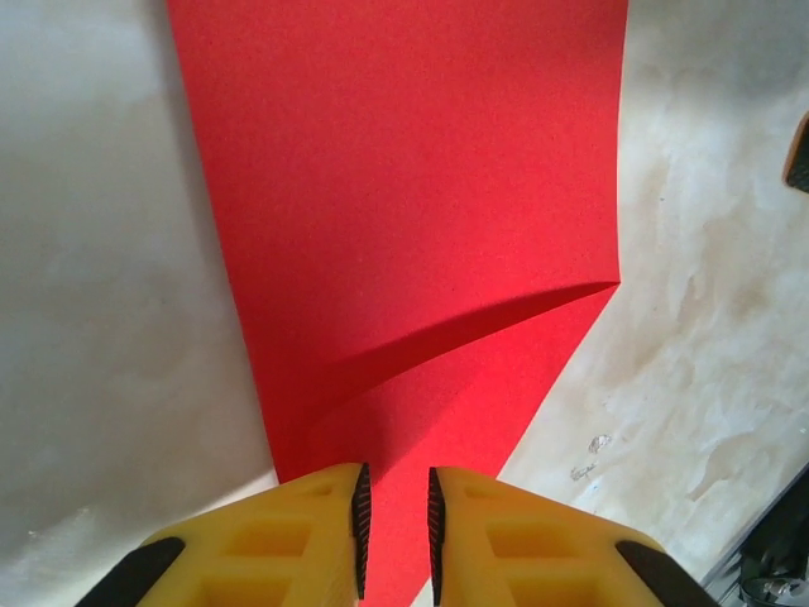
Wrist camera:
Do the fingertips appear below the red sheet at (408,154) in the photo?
yes
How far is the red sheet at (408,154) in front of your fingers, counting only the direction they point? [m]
0.03m
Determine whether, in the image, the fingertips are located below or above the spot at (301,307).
below
